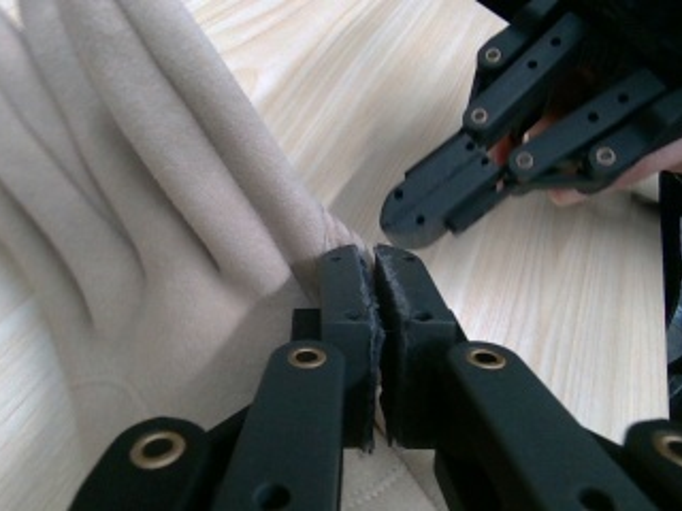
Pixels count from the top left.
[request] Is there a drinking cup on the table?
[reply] No, there is no drinking cup visible on the table.
[request] If you measured straight from the surface at column 367, row 194 to the spot located at column 86, row 201 with a ruler, what would you get? No need to be exact. Answer in a sentence.
[reply] The distance is about 0.11 m.
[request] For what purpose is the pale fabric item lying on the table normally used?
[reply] It is a glove, which is normally worn to cover and protect the hand.
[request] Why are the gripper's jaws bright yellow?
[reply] The gripper's jaws are not bright yellow; they are black.
